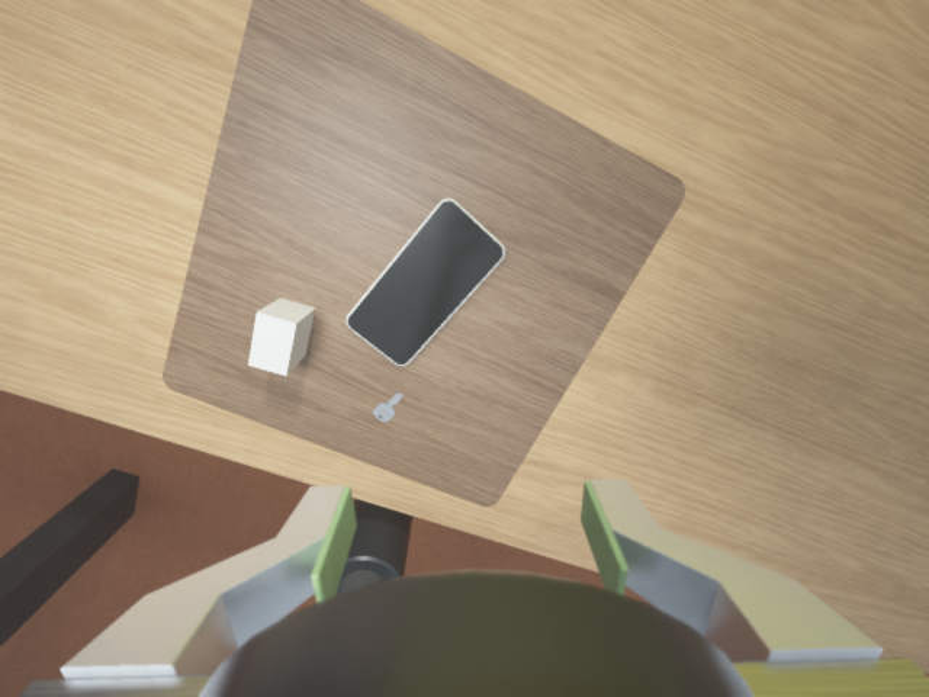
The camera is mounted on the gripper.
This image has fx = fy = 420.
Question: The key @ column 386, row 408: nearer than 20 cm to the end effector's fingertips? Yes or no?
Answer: no

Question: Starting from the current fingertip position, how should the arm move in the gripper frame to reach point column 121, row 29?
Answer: left: 26 cm; up: 18 cm; forward: 31 cm

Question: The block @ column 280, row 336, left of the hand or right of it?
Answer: left

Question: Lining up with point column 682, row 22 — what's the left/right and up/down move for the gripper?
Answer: right: 17 cm; up: 19 cm

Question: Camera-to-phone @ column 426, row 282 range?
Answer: 39 cm

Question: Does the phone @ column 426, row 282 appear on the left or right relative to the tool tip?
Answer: left

